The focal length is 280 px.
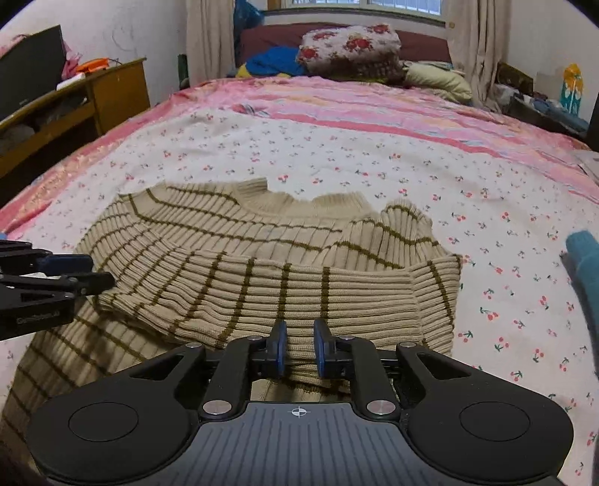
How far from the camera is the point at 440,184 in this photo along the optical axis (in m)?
0.35

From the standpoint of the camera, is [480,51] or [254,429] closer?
[254,429]

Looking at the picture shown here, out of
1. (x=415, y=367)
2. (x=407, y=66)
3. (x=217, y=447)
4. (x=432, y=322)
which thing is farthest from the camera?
(x=407, y=66)

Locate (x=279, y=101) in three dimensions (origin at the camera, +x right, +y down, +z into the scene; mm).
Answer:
(-54, -416, 659)

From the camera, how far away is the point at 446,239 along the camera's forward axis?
0.27m

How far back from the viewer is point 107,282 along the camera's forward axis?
0.18 m

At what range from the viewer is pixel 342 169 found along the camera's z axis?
38.0cm

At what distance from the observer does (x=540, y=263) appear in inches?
9.49

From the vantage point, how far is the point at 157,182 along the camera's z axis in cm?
36.1

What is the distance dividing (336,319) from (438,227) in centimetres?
18.7

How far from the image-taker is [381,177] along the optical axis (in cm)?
36.4

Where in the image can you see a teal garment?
(588, 262)

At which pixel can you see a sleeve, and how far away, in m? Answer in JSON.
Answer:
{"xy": [285, 295], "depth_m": 0.185}

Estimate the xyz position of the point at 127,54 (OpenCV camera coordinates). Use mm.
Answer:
(-1228, -1451, 1292)

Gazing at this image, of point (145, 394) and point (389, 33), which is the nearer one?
point (145, 394)

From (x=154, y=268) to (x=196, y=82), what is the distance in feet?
7.36

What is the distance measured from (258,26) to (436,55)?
4.505 ft

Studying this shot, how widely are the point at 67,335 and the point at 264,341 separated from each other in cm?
21.3

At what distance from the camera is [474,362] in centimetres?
16.7
